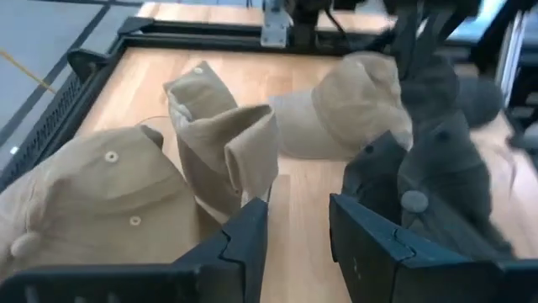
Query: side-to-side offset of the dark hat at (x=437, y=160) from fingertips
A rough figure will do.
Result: It comes to 0.12 m to the right.
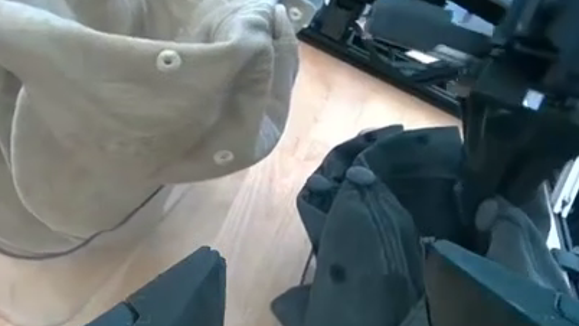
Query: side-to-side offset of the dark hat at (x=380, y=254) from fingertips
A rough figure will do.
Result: It comes to 0.04 m to the right.
